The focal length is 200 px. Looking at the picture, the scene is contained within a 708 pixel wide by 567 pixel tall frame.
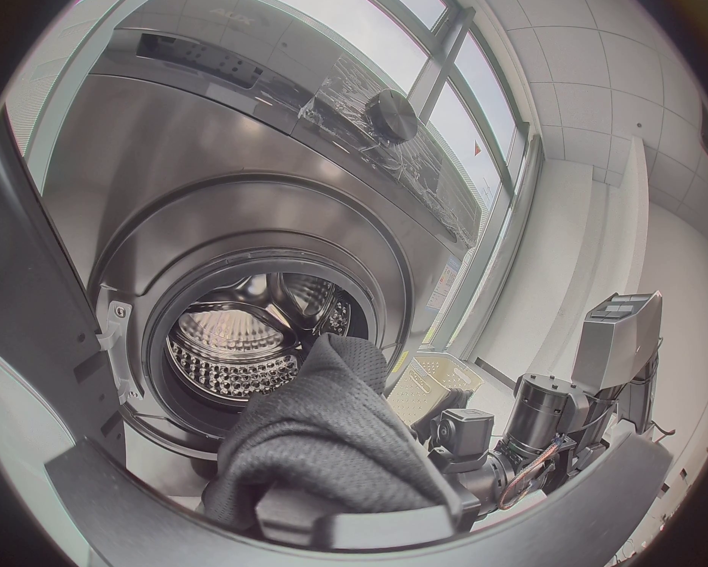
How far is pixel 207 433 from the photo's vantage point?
19.8cm

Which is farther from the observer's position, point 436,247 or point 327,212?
point 436,247

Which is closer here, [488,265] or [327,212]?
[327,212]

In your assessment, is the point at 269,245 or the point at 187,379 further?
the point at 187,379

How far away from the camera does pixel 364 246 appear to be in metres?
0.229

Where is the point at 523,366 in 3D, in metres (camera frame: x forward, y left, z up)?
(1.542, -1.755, -0.860)

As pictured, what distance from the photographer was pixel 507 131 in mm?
1377

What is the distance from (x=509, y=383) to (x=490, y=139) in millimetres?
2368

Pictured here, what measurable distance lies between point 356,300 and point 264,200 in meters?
0.163

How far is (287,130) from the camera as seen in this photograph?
131mm

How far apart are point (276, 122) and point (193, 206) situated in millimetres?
94

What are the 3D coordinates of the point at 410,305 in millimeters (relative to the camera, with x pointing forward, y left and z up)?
(322, -94, -37)

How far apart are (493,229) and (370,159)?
2184mm

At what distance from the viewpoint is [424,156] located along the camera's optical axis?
215 mm

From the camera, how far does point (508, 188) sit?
1694mm

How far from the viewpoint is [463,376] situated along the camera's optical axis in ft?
2.816

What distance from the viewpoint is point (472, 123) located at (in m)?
1.112
